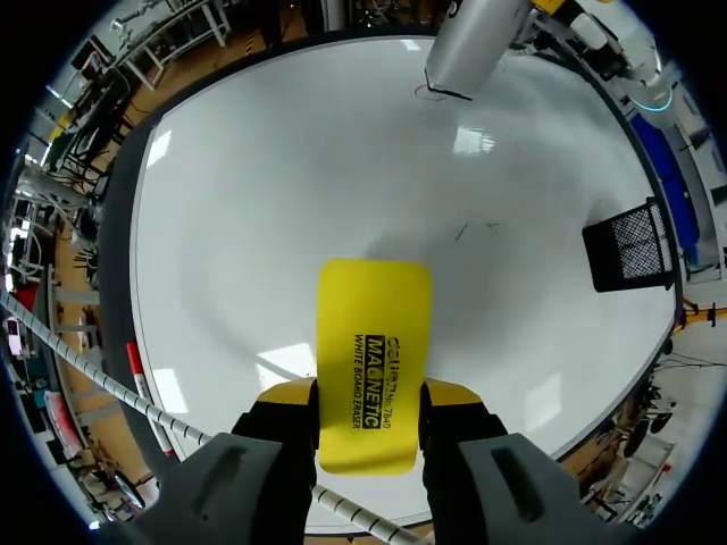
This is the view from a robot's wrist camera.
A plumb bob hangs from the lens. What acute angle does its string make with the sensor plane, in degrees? about 82 deg
